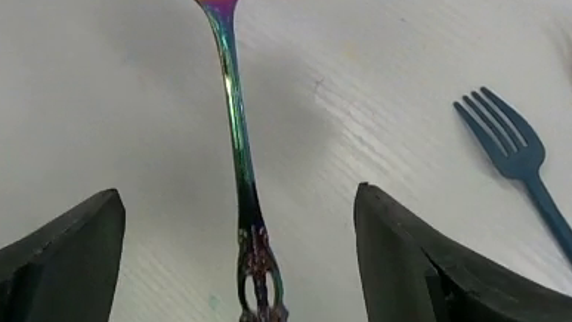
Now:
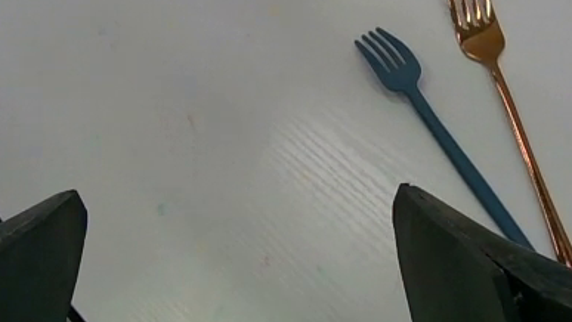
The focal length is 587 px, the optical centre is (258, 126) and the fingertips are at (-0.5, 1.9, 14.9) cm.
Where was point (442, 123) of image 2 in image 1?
[567, 221]
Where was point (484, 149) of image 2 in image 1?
out of view
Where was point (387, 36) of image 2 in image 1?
[499, 102]
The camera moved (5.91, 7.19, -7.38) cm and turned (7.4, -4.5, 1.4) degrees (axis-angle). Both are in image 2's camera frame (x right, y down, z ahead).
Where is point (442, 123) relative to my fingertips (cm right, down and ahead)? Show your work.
Same point in image 1: (567, 221)
Lens distortion: small
Without the rotation = (567, 221) rotated by (-7.4, 4.5, -1.4) degrees = (643, 299)
Disparity in x = 643 - 442 = 201 px
Pixels from centre = 643 - 258 = 385 px
Depth = (focal length * move right - pixels from centre * move ahead) / disparity = (587 * 5.91 - 385 * (-7.38)) / 201 = (3469.17 - (-2841.3)) / 201 = 6310.47 / 201 = 31.4 cm
Right of the camera = (x - centre x) * depth / focal length = (442 - 258) * 31.4 / 587 = 9.8 cm
Down from the camera = (y - centre y) * depth / focal length = (123 - 126) * 31.4 / 587 = -0.2 cm
From the fingertips = (right, down, depth) - fingertips = (9.8, -0.2, 31.4) - (-0.5, 1.9, 14.9) = (10.3, -2.1, 16.5) cm
Between the fingers? no
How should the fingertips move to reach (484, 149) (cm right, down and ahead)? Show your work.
Same point in image 1: out of view, so can't triangulate
Depth ~ 30.2 cm
Right of the camera = (x - centre x) * depth / focal length = (484 - 258) * 30.2 / 587 = 11.6 cm
Down from the camera = (y - centre y) * depth / focal length = (149 - 126) * 30.2 / 587 = 1.2 cm
From the fingertips = (right, down, depth) - fingertips = (11.6, 1.2, 30.2) - (-0.5, 1.9, 14.9) = (12.1, -0.7, 15.3) cm
Between the fingers? no
